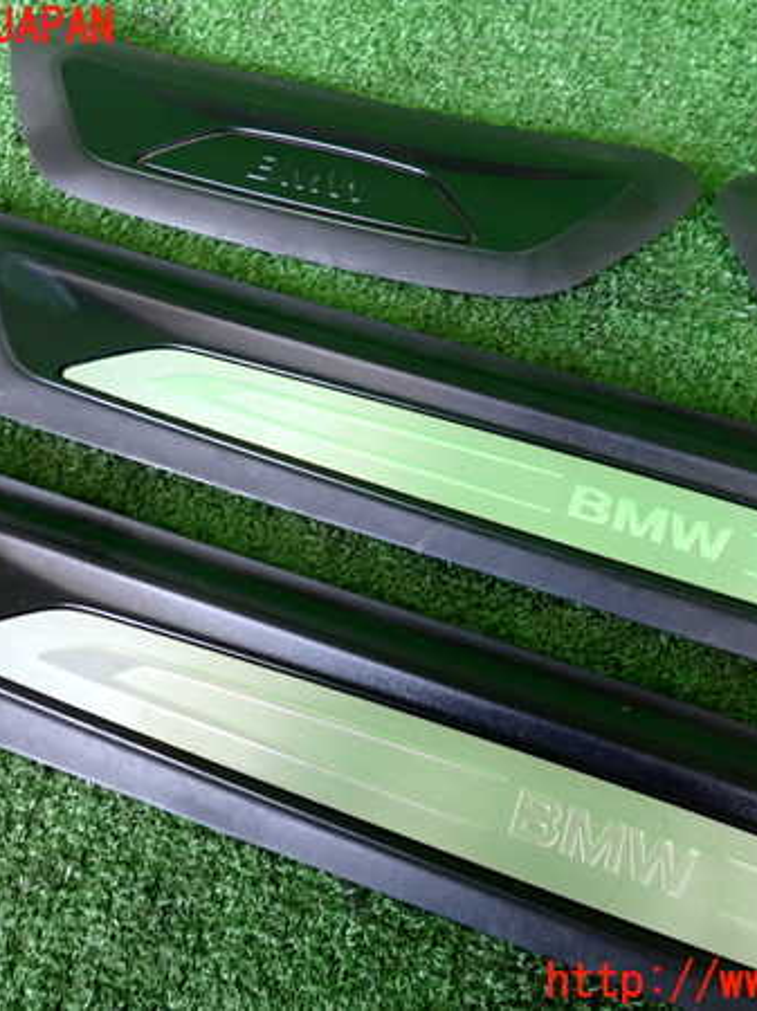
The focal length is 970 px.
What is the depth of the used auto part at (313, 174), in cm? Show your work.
Opposite edges: (10, 70), (693, 204)
Real size ~ 36.5 cm
Size in the image = sqrt((693 - 10)**2 + (204 - 70)**2) = 696 px
Distance = focal length * real size / size in the image = 970 * 36.5 / 696 = 50.9 cm
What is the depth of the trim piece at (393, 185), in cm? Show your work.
Opposite edges: (12, 86), (680, 219)
Real size ~ 35.7 cm
Size in the image = sqrt((680 - 12)**2 + (219 - 86)**2) = 681 px
Distance = focal length * real size / size in the image = 970 * 35.7 / 681 = 50.9 cm
